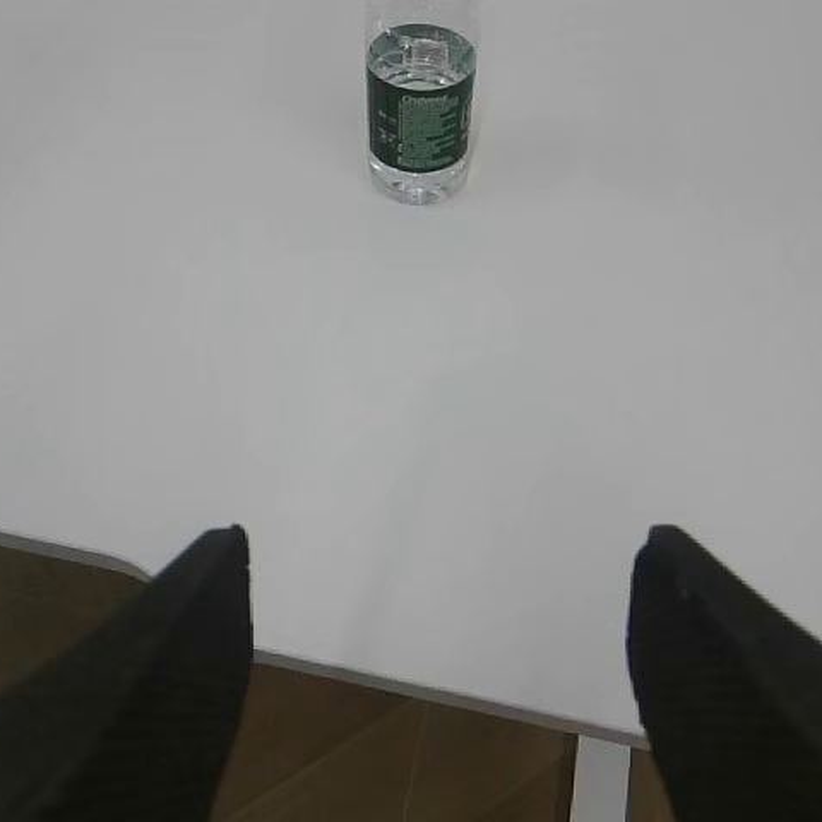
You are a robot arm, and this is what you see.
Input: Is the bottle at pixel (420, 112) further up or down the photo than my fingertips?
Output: Up
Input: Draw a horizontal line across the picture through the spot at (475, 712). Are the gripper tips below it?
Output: Nope
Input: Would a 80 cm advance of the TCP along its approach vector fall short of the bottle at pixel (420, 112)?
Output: Nope
